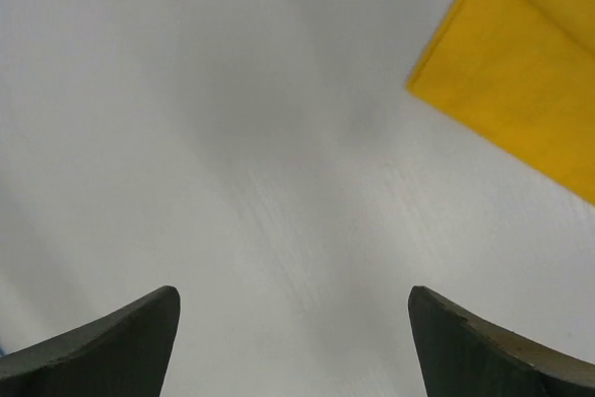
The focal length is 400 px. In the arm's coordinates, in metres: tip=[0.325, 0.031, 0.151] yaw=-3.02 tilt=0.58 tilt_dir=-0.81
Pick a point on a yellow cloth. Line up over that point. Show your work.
Yellow cloth: pixel (527, 66)
Going straight down, the gripper lands at: (368, 194)
Gap right in the image ≈ 0.077 m
Gap up in the image ≈ 0.079 m
Image right, in the arm's axes = (cos(yaw), sin(yaw)) = (cos(-3.02), sin(-3.02)) = (-0.993, -0.121)
Image up, in the arm's axes = (-sin(yaw), cos(yaw)) = (0.121, -0.993)
Move = gap right × image right + gap up × image up = 0.077 × (-0.993, -0.121) + 0.079 × (0.121, -0.993) = (-0.067, -0.088) m
Goal = tip + move = (0.325, 0.031) + (-0.067, -0.088) = (0.258, -0.057) m
Length of the move = √((-0.067)² + (-0.088)²) = 0.111 m
Lined up before the move (within 0.02 m)? 0.111 ≥ 0.02, so no
